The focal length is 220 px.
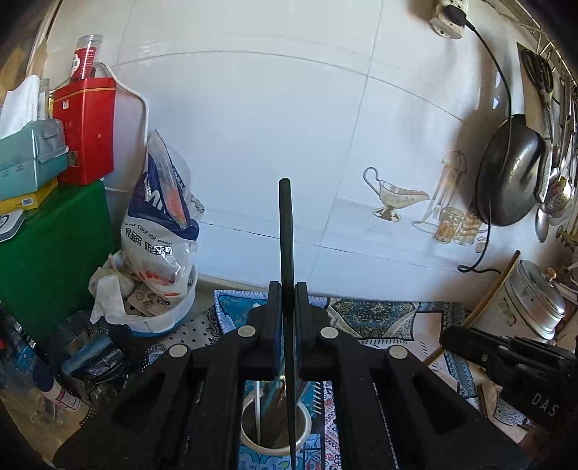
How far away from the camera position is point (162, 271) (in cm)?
28.6

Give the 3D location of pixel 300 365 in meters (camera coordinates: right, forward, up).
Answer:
(0.004, 0.069, -0.047)

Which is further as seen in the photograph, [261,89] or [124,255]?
[124,255]

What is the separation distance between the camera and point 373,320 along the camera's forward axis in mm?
460

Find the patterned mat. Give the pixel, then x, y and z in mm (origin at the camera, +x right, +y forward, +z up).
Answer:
(379,318), at (207, 458, -198)

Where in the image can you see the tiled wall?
(289, 126)

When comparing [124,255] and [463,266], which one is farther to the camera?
[463,266]

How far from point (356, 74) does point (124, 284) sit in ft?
1.644

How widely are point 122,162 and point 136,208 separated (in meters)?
0.160

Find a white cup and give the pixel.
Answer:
(277,433)

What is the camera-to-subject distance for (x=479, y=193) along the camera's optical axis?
0.904 feet

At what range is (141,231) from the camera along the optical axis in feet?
0.885

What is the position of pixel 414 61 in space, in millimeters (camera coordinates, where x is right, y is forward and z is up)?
(186, 216, 255)

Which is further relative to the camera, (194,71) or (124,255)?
(124,255)

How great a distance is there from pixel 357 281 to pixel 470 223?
0.907ft

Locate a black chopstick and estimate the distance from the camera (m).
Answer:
(285,231), 0.113 m

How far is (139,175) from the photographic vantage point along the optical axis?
32.5 cm

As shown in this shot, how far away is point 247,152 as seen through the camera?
1.023 ft

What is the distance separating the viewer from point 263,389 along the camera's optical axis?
0.733 feet

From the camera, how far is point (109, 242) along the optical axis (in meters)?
0.326

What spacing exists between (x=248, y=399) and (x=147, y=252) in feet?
0.786
